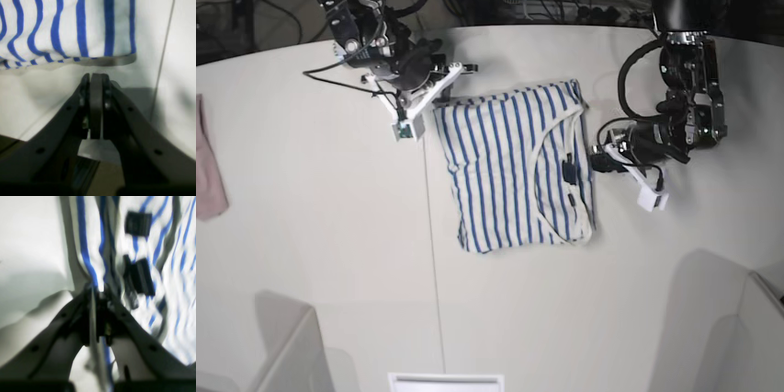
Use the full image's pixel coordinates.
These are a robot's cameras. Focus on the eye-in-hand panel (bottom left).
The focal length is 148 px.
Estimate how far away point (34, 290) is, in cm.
11.7
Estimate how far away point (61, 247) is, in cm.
12.3
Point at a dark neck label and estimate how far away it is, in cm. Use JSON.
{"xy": [139, 223], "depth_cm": 14.1}
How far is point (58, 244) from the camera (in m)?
0.121
